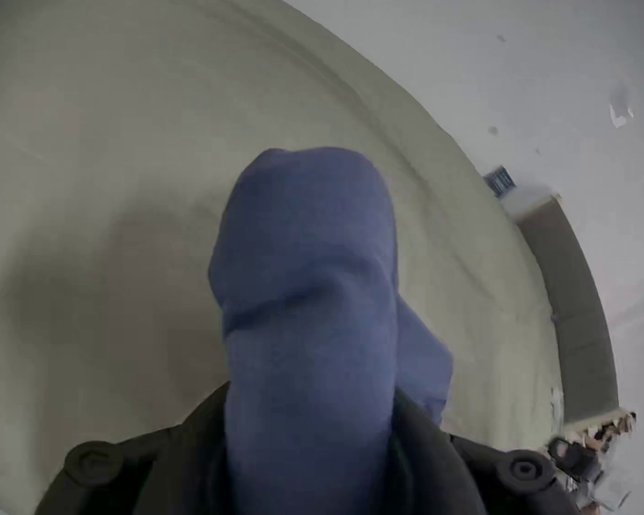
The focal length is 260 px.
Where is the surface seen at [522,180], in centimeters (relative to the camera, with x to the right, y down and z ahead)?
(109.9, -41.7, 112.0)

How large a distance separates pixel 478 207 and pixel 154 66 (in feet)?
2.483

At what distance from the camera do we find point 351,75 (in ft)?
1.497

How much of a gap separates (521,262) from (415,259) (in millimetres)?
862

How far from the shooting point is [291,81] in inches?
11.11

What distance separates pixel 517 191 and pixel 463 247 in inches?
47.69

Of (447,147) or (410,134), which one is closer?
(410,134)

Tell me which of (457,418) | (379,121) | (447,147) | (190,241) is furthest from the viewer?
(447,147)

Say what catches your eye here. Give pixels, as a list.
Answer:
- blue cloth (308, 333)

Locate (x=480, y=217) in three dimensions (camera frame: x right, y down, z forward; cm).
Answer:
(42.1, -10.5, 60.6)

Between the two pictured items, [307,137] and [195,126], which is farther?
[307,137]

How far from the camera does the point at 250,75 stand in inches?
9.38

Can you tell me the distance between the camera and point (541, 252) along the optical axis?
42.04 inches

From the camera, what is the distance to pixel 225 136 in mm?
186

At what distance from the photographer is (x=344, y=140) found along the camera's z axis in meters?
0.292

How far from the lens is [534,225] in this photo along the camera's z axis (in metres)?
1.157

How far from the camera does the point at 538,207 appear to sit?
45.98 inches

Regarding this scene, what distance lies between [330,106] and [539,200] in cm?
154.2
